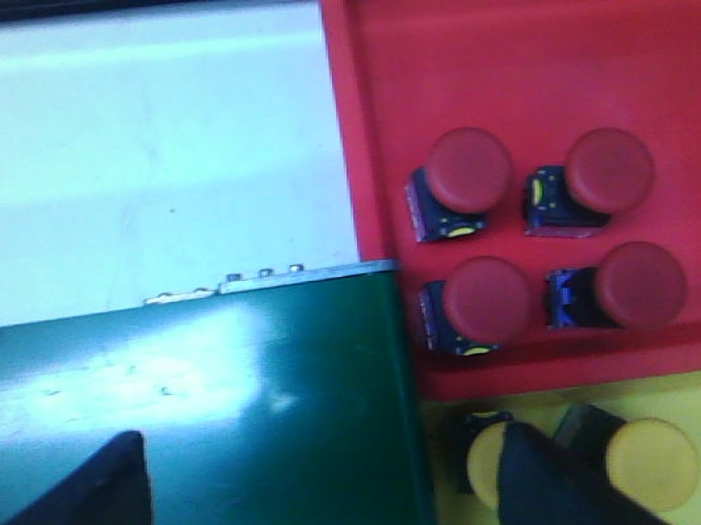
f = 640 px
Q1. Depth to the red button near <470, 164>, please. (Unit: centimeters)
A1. About 28.2 centimeters.

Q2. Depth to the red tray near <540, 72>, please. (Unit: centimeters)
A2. About 36.7 centimeters.

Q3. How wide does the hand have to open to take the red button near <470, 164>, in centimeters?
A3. About 3.7 centimeters.

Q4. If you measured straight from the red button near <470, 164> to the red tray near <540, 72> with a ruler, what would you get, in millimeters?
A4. About 124 millimeters.

